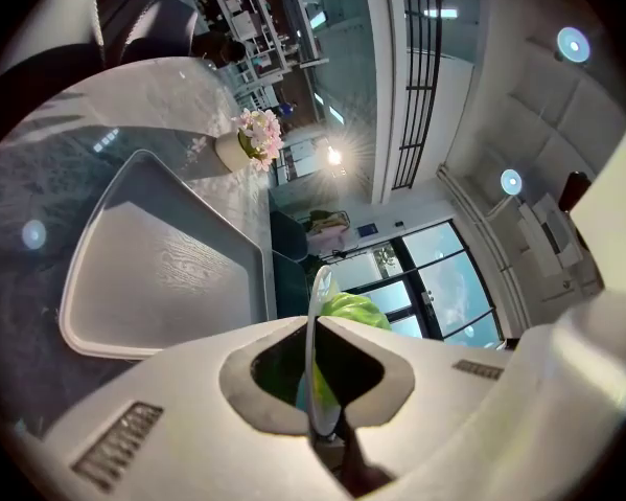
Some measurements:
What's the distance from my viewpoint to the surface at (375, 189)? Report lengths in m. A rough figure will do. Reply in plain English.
The surface at (375, 189) sits about 3.6 m away.
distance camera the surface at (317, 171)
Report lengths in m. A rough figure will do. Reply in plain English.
Maybe 4.5 m.
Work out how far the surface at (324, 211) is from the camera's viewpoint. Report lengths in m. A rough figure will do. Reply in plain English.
Its depth is about 3.7 m.
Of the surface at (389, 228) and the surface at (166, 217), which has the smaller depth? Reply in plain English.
The surface at (166, 217) is closer.
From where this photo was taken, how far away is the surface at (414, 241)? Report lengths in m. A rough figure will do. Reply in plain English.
I'd say 3.6 m.
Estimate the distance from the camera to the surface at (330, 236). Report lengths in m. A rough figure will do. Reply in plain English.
It's roughly 3.5 m from the lens.
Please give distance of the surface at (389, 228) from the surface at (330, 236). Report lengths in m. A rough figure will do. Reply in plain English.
~1.5 m
